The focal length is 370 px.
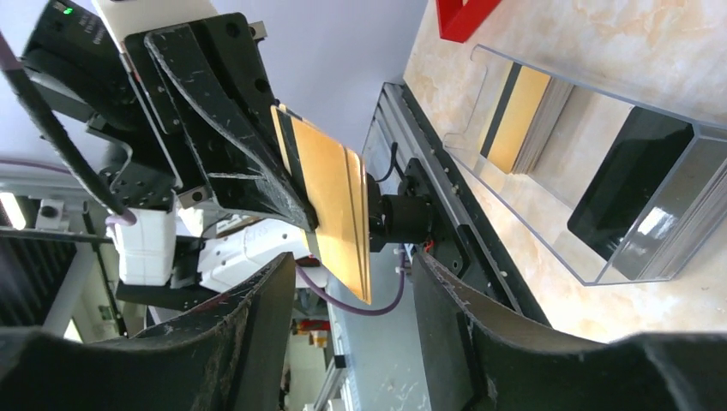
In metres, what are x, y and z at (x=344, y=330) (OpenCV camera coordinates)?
(-0.044, 0.272, 0.824)

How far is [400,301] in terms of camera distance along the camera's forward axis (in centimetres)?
55.6

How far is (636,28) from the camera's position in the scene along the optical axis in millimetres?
242

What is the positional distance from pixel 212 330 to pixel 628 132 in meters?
0.238

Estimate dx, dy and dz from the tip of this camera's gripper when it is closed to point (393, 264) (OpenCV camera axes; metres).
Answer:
(0.051, 0.069, 0.443)

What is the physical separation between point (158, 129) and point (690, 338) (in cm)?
23.1

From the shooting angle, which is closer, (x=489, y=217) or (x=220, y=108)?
(x=220, y=108)

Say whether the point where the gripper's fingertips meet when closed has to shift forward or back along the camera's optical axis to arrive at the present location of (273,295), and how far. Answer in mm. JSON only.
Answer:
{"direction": "back", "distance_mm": 43}

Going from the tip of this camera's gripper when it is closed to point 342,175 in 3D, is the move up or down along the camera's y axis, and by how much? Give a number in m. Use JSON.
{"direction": "up", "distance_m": 0.033}

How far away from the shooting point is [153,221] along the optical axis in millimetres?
360

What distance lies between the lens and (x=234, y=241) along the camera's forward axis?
48.2 centimetres

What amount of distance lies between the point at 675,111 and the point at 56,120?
0.328 metres

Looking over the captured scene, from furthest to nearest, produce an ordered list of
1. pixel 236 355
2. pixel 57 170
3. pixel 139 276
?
1. pixel 57 170
2. pixel 139 276
3. pixel 236 355

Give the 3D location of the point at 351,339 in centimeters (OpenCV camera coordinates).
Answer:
(-2.7, 27.6, 77.6)

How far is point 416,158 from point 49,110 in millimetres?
432

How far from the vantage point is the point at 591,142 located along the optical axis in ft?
0.883

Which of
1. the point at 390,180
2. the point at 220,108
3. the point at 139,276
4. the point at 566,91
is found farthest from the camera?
the point at 390,180

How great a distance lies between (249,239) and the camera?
47.1 centimetres

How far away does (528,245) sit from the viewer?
327mm

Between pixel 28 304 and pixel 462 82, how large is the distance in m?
4.531

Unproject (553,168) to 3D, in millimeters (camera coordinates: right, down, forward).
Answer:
(155, -33, 302)

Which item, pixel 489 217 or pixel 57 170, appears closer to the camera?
pixel 489 217

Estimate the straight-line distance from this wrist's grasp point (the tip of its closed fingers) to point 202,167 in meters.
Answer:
0.113

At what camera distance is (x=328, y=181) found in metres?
0.149

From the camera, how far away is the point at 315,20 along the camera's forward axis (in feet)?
1.927

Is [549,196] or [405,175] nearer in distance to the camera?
[549,196]

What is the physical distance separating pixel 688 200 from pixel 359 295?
0.166 meters
